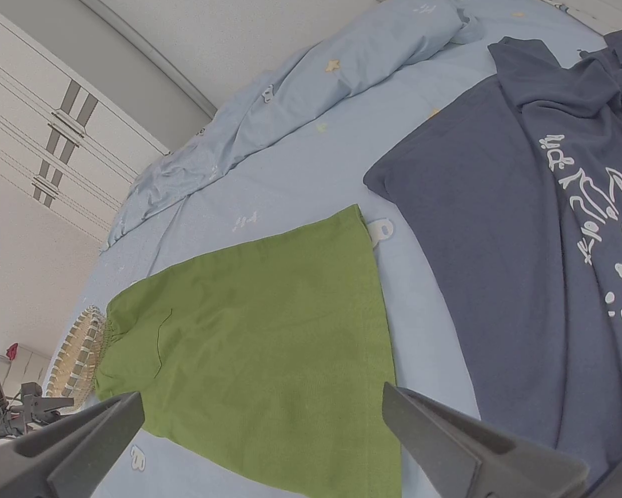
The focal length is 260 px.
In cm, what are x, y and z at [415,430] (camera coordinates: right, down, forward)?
(3.6, 5.6, 7.1)

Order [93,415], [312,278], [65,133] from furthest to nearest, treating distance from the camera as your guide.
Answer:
[65,133] → [312,278] → [93,415]

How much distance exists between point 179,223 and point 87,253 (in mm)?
2418

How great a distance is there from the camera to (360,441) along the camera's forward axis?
0.15 meters

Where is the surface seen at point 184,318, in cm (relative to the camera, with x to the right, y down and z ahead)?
(-16.6, 9.2, 30.7)

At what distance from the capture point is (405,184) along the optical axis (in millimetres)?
272

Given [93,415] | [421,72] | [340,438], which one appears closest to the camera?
[93,415]

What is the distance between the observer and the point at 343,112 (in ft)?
1.51

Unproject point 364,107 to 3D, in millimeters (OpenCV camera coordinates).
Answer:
(101, -244, 431)

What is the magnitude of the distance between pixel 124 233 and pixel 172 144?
0.59m

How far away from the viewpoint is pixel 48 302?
186.0cm

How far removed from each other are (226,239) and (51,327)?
10.815ft

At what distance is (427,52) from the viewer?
1.314 ft

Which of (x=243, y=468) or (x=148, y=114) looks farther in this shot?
(x=148, y=114)

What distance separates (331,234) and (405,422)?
0.739 feet

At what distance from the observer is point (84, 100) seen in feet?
2.92

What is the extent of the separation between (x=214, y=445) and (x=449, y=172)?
344mm

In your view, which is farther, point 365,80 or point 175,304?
point 365,80

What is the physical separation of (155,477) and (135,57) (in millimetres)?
1859

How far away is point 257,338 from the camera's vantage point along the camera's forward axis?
9.91 inches

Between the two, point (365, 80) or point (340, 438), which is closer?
point (340, 438)

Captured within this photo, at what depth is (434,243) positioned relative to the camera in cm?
22.7

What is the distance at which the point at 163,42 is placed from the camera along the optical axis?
1.12 meters
